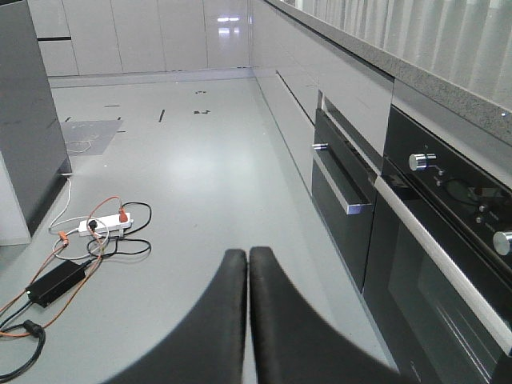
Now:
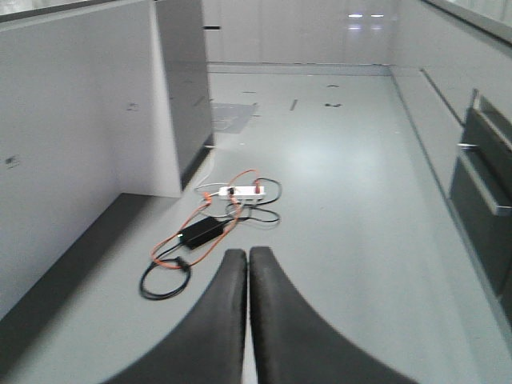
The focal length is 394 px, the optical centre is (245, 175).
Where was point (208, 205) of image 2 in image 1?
[65, 246]
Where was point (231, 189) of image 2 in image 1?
[93, 222]
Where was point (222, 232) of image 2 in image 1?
[84, 276]
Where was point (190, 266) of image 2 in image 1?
[44, 328]
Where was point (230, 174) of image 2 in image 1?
[91, 203]
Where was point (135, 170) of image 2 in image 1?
out of view
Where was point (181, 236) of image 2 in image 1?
[29, 293]
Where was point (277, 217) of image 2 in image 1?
[147, 245]
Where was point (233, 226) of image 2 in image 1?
[96, 266]
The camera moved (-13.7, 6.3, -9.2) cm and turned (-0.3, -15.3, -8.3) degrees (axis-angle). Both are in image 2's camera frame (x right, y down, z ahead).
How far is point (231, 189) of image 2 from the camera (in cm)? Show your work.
In image 1: (93, 222)
Lens distortion: small
Corrected for the turn = (93, 222) rotated by (0.3, 15.3, 8.3) degrees = (200, 203)
Shift in x = 200 - 231 = -31 px
Pixels from centre = 200 - 245 = -45 px
Depth = (focal length * move right - pixels from centre * move ahead) / shift = (394 * (-13.7) - (-45) * (-9.2)) / (-31) = (-5397.8 - 414) / (-31) = -5811.8 / (-31) = 187.5 cm
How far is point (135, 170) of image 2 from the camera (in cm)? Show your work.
In image 1: out of view, so can't triangulate
Depth ≈ 189.2 cm
